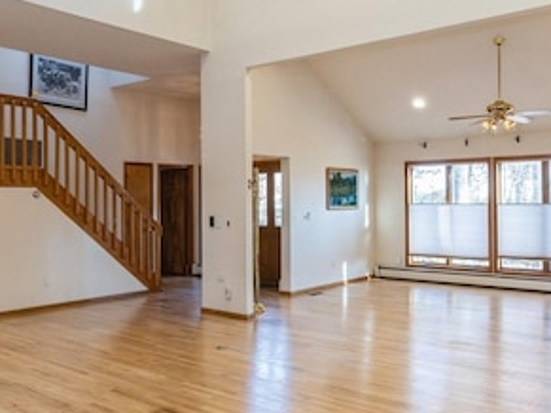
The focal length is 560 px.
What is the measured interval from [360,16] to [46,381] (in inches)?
172

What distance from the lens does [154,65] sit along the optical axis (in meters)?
7.56

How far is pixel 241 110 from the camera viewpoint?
6.65 meters

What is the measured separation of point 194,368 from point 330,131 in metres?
5.61

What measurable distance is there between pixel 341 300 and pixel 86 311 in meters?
3.51

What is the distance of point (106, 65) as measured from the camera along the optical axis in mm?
7458

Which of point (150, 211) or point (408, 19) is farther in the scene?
point (150, 211)

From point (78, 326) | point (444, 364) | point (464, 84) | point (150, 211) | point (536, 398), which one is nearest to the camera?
point (536, 398)

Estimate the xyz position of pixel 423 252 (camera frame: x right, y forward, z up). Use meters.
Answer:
(2.64, 10.22, -0.84)

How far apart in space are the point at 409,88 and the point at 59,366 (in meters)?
6.35

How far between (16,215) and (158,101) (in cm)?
403

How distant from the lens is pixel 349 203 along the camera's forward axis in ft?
32.4

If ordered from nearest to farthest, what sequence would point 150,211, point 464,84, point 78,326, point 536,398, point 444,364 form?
point 536,398 → point 444,364 → point 78,326 → point 464,84 → point 150,211

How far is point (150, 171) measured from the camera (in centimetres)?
1024

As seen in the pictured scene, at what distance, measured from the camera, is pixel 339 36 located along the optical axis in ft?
19.0

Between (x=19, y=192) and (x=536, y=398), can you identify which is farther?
(x=19, y=192)

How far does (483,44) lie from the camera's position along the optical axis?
7165 mm

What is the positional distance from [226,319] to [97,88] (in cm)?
489

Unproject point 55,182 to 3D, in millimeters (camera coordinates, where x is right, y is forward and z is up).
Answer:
(-2988, 7522, 321)

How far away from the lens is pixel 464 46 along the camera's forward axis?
7307 millimetres

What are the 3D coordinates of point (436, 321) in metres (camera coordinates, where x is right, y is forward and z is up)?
(1.86, 6.62, -1.34)

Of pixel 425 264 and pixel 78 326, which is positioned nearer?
pixel 78 326

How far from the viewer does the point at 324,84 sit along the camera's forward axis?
9127 millimetres
